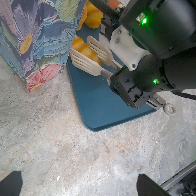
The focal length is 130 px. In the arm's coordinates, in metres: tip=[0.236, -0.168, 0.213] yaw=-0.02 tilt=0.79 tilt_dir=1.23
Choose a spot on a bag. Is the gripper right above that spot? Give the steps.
Bag: at (33, 24)
Spot straight below the gripper: (50, 155)
Offset right in the picture ≈ -0.046 m
Offset up in the picture ≈ 0.147 m
Picture right, in the arm's axes = (cos(yaw), sin(yaw)) = (cos(-0.02), sin(-0.02)) = (1.000, -0.020)
Picture up, in the arm's axes = (-sin(yaw), cos(yaw)) = (0.020, 1.000)
Move = offset right × picture right + offset up × picture up = -0.046 × (1.000, -0.020) + 0.147 × (0.020, 1.000) = (-0.043, 0.148) m
Goal = tip + move = (0.236, -0.168) + (-0.043, 0.148) = (0.193, -0.020) m
Distance to move = √((-0.043)² + 0.148²) = 0.154 m
Lined up (within 0.02 m)? 0.154 ≥ 0.02, so no
